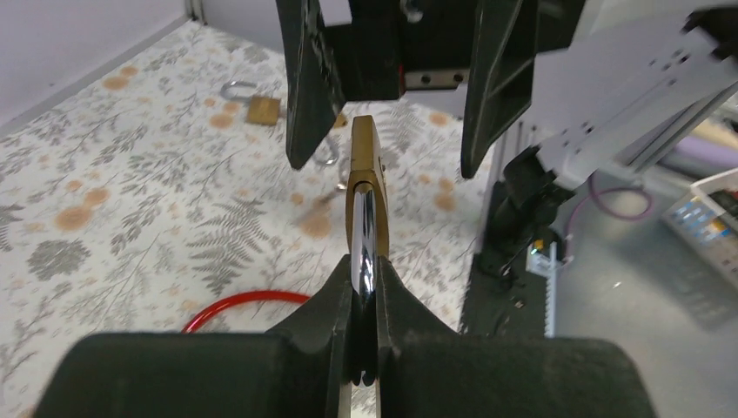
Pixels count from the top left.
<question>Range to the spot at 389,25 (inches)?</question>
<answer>8.4 inches</answer>
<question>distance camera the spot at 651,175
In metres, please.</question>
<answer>0.779 metres</answer>
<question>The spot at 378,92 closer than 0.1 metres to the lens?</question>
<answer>no</answer>
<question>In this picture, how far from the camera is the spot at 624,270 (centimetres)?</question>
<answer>60.7 centimetres</answer>
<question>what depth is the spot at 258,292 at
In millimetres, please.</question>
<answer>464 millimetres</answer>
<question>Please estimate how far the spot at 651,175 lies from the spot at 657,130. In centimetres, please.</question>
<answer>10.5 centimetres</answer>
